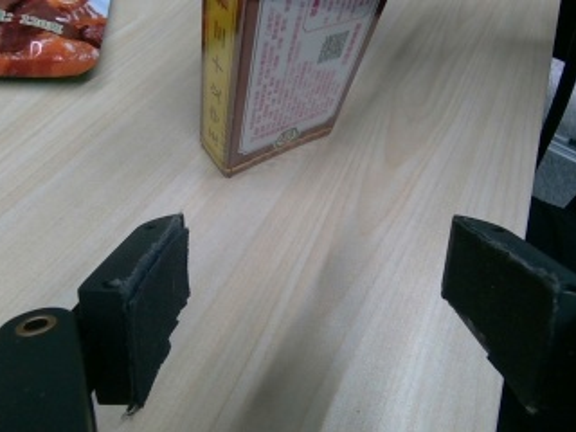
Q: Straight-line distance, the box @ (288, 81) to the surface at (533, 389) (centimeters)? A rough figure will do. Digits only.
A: 12
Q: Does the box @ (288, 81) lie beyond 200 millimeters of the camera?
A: no
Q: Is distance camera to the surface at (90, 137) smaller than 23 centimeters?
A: yes
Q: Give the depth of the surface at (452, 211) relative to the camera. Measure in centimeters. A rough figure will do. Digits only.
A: 18
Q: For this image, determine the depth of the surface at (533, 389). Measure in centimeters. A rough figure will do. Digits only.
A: 7
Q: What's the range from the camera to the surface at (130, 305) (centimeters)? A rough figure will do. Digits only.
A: 7
